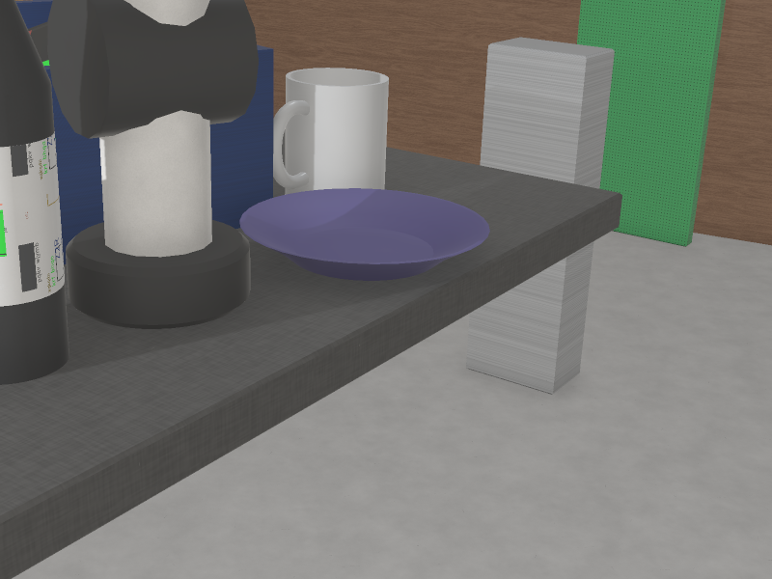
What's the distance to the mug at (332, 130) from the camera position?
[a] 255 mm [b] 144 mm [c] 451 mm [d] 798 mm
-> [d] 798 mm
How far from the camera would you say the plate at (364, 232) is?
[a] 766 mm [b] 1306 mm
-> [a] 766 mm
Tell me the distance between the mug at (332, 130) and point (179, 251).
[a] 51 mm [b] 453 mm [c] 219 mm [d] 106 mm
-> [c] 219 mm
